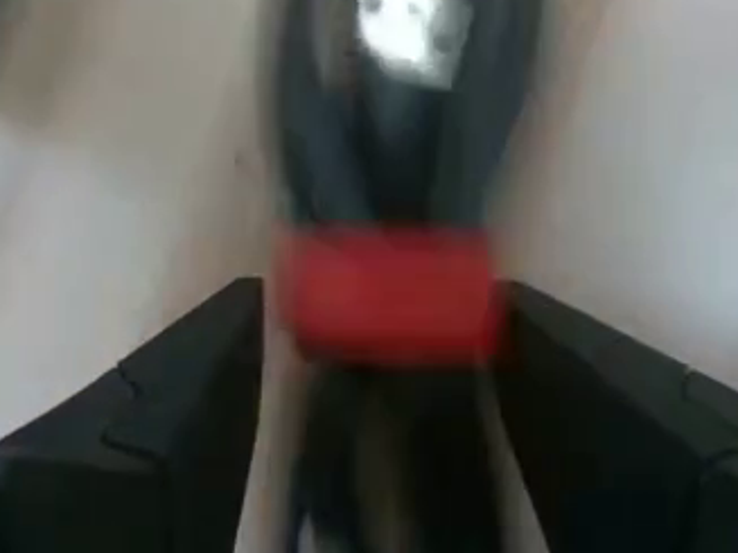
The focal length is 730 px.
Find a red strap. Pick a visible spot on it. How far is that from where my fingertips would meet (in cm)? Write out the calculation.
Where the fingertips would meet: at (379, 303), depth ~ 10.9 cm
Red strap: at (389, 292), depth ~ 8.9 cm
Ahead = object depth - fingertip depth = 8.9 - 10.9 = -2.0 cm
Right of the fingertips ~ -0.1 cm
Down from the fingertips ~ -0.5 cm
Total distance = sqrt(ahead**2 + right**2 + down**2) = sqrt((-2.0)**2 + (-0.1)**2 + (-0.5)**2) = 2.1 cm
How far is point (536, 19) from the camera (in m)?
0.102
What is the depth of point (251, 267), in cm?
12.3
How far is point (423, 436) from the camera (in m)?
0.100
